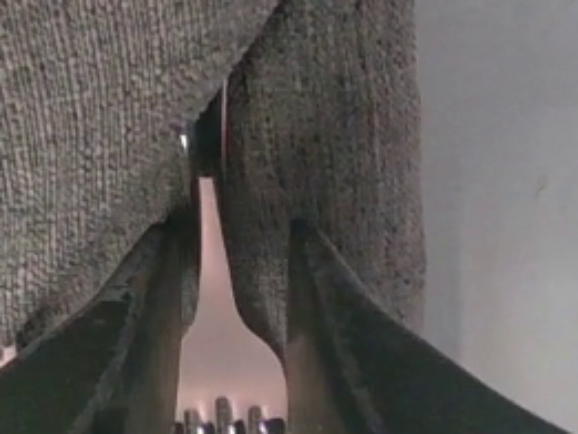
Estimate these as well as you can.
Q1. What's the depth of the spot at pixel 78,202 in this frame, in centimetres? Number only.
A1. 12.5

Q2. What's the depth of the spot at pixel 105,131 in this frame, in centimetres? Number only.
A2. 12.1

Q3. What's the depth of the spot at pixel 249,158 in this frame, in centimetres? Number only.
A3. 13.4

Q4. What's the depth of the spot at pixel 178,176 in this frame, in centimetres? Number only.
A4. 13.0

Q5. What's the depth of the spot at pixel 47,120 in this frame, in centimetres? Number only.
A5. 12.0

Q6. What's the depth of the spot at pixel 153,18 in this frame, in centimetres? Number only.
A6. 11.6

